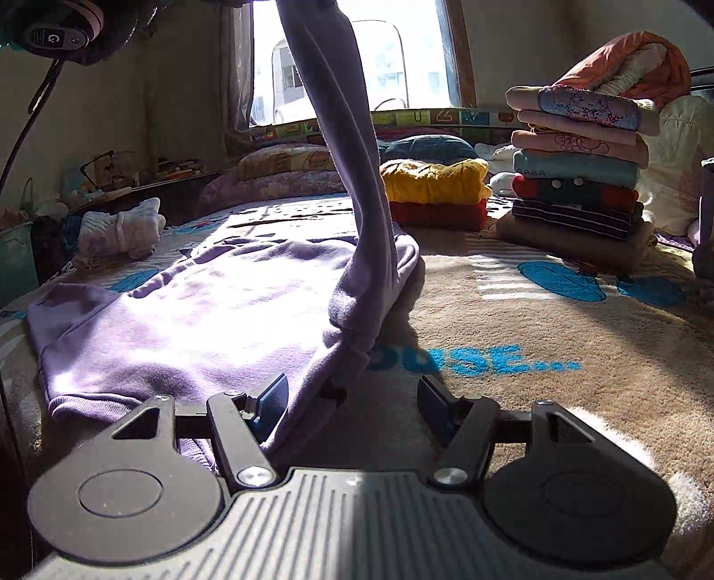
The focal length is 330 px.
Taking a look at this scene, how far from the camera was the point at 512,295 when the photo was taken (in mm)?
279

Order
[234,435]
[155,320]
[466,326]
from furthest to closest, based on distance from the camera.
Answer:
[155,320] > [466,326] > [234,435]

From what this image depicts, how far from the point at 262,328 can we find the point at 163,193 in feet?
5.605

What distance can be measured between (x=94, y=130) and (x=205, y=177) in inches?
34.86

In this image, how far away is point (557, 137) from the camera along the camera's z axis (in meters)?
0.340

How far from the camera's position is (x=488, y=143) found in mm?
1527

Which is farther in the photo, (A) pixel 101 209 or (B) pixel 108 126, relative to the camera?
(B) pixel 108 126

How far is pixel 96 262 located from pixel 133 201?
0.999 m

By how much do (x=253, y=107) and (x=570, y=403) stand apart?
6.850 ft

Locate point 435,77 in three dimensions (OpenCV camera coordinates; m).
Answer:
(0.471, -1.285, 1.548)

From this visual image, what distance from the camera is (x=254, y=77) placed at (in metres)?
1.599

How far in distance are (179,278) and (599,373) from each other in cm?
46.0

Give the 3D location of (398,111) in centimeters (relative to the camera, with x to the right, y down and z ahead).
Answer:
(24.4, -101.7, 155.7)

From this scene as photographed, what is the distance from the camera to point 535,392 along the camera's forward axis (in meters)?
0.163

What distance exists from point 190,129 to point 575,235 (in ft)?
7.456

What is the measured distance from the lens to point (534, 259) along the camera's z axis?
370mm

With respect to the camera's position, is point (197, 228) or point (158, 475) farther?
point (197, 228)

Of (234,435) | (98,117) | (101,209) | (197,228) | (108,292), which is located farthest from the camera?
(98,117)

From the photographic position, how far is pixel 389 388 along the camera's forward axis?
0.613ft

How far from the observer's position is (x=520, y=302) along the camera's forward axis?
0.869 ft

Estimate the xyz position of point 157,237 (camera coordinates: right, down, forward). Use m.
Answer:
(-0.427, -0.140, 0.626)

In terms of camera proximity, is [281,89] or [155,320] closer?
[155,320]

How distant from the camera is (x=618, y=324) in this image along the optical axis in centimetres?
20.7
